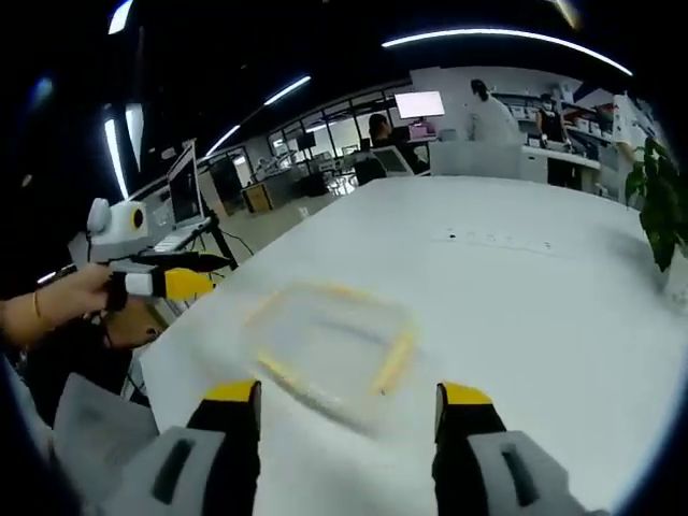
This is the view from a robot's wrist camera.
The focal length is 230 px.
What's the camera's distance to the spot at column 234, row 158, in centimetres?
493.7 cm

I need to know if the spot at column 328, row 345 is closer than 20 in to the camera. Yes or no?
yes

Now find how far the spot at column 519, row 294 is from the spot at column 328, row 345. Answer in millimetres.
275 mm

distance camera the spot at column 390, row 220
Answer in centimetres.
56.1 cm

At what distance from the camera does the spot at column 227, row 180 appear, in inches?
196.4 in

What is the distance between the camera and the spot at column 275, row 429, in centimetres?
19.2 cm

